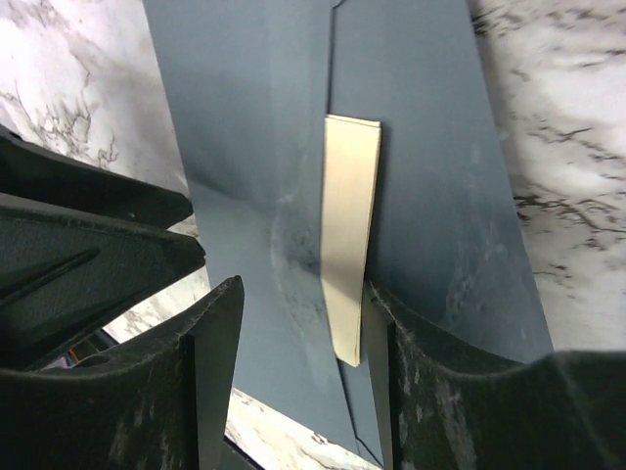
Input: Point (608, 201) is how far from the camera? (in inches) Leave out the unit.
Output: 3.8
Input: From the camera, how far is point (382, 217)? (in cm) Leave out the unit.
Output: 13.3
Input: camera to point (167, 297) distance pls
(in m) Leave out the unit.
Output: 0.262
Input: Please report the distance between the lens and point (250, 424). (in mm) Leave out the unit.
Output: 267
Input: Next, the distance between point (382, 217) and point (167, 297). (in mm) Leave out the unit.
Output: 185
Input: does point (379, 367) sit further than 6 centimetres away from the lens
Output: yes
